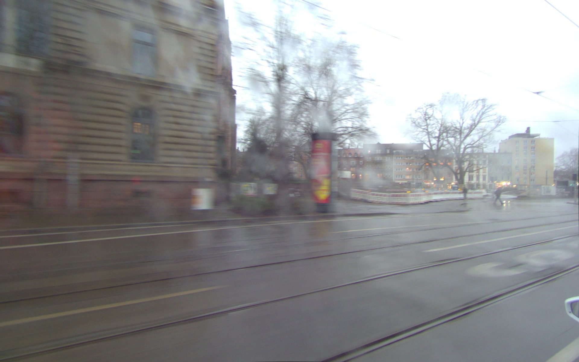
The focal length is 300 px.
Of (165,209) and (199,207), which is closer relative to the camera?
(199,207)

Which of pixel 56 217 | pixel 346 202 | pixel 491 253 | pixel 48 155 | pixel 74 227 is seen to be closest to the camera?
pixel 491 253

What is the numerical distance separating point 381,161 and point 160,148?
2187cm

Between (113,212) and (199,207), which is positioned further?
(113,212)

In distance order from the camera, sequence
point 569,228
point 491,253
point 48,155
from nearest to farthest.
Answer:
point 491,253 → point 569,228 → point 48,155

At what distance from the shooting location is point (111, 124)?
16.0 m

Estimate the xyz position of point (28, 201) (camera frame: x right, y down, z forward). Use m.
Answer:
(-12.56, 0.86, 14.17)

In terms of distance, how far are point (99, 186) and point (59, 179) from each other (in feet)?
5.41

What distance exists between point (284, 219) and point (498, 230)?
8495mm

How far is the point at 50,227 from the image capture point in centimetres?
1000

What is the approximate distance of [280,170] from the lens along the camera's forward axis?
49.6 feet

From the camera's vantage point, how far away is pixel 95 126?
1554cm

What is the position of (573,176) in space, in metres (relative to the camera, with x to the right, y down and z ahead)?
(31.31, -0.72, 33.03)

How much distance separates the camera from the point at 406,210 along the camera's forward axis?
97.9 feet

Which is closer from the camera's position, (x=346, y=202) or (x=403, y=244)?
(x=403, y=244)

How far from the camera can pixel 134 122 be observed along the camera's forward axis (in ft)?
55.2

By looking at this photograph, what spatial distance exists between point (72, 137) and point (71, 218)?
4549 mm

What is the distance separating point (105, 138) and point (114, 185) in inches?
96.4

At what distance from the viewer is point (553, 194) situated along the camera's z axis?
51522 millimetres

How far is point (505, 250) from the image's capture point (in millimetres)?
6987

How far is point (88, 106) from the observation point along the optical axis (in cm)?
1534

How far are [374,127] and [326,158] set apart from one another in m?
22.0

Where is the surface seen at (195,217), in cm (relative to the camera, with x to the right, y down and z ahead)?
(-426, 144, 1315)
